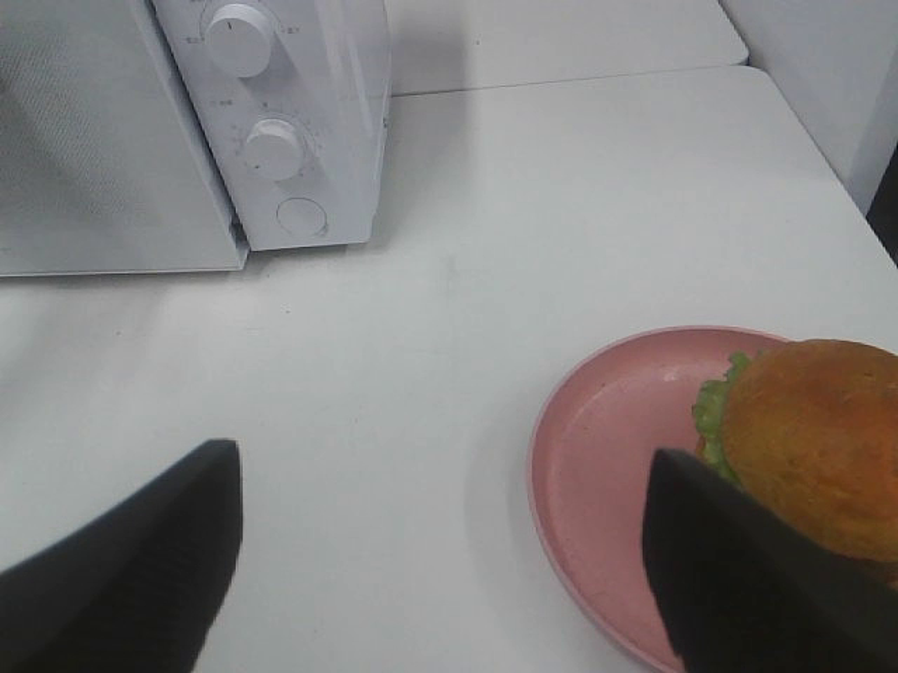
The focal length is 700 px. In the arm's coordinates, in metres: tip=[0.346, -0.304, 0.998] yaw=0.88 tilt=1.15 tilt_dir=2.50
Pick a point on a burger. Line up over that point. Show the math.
Burger: at (821, 436)
Spot straight below the gripper: below the image
Error right in the image ≈ 0.149 m
Error up in the image ≈ 0.112 m
Image right, in the arm's axes = (cos(yaw), sin(yaw)) = (cos(0.88), sin(0.88)) = (0.637, 0.771)
Image up, in the arm's axes = (-sin(yaw), cos(yaw)) = (-0.771, 0.637)
Move = error right × image right + error up × image up = 0.149 × (0.637, 0.771) + 0.112 × (-0.771, 0.637) = (0.009, 0.186) m
New position = tip + move = (0.346, -0.304) + (0.009, 0.186) = (0.355, -0.118) m
Distance to move = √(0.009² + 0.186²) = 0.186 m
Already lined up (within 0.02 m)? 0.186 ≥ 0.02, so no
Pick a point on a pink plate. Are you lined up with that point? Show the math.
Pink plate: at (604, 491)
Spot straight below the gripper: below the image
Error right in the image ≈ 0.067 m
Error up in the image ≈ 0.136 m
Image right, in the arm's axes = (cos(yaw), sin(yaw)) = (cos(0.88), sin(0.88)) = (0.637, 0.771)
Image up, in the arm's axes = (-sin(yaw), cos(yaw)) = (-0.771, 0.637)
Move = error right × image right + error up × image up = 0.067 × (0.637, 0.771) + 0.136 × (-0.771, 0.637) = (-0.062, 0.138) m
New position = tip + move = (0.346, -0.304) + (-0.062, 0.138) = (0.284, -0.166) m
Distance to move = √((-0.062)² + 0.138²) = 0.151 m
Lined up (within 0.02 m)? 0.151 ≥ 0.02, so no
